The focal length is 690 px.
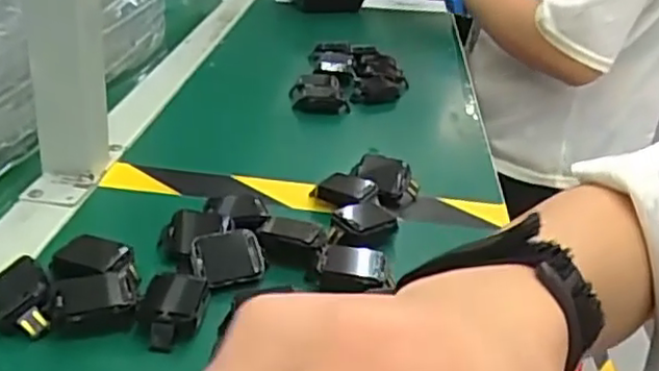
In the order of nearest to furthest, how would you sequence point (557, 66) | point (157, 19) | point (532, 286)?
point (532, 286), point (157, 19), point (557, 66)

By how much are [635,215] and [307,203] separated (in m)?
0.254

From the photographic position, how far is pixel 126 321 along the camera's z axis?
361 millimetres

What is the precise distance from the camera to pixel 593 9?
793 millimetres

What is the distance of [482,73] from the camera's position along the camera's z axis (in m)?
0.997

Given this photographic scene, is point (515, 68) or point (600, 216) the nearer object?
point (600, 216)

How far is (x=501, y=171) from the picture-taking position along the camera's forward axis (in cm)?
102.0

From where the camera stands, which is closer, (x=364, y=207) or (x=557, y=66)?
(x=364, y=207)

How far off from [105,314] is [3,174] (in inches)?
8.94

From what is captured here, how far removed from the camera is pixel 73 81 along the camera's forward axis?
0.485 meters

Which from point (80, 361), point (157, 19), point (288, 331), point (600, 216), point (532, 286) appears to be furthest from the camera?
point (157, 19)

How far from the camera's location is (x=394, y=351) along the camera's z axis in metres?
0.110

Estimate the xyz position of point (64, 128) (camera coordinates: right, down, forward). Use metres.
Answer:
(-0.190, -0.041, 0.491)

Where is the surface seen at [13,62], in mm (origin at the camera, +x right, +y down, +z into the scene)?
(-207, -81, 449)

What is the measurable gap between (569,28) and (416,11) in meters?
0.316

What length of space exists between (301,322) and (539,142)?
892 mm

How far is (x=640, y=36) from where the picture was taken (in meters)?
0.854

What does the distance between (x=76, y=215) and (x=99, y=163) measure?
2.86 inches

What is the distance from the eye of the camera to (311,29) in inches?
39.24

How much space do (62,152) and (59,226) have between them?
0.229 feet

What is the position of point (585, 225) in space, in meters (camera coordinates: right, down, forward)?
(0.116, 0.018, 0.314)

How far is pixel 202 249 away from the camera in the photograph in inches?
15.78

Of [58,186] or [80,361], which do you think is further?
[58,186]
